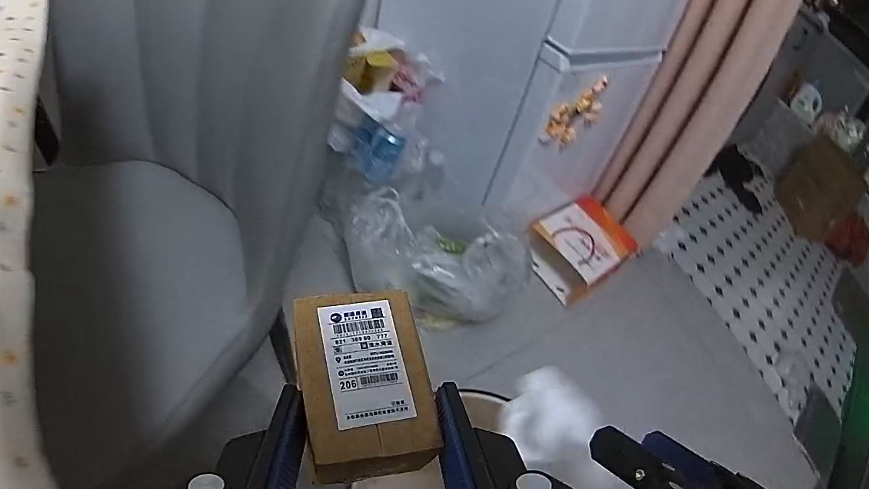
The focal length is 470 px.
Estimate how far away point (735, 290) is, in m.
1.248
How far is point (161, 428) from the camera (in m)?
0.405
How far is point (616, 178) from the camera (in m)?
1.144
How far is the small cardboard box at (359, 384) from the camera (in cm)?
11.5
